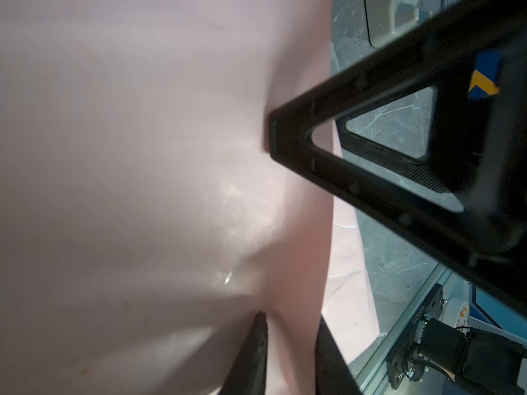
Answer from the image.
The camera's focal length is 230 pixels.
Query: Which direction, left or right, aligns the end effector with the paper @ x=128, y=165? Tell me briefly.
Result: Should be left.
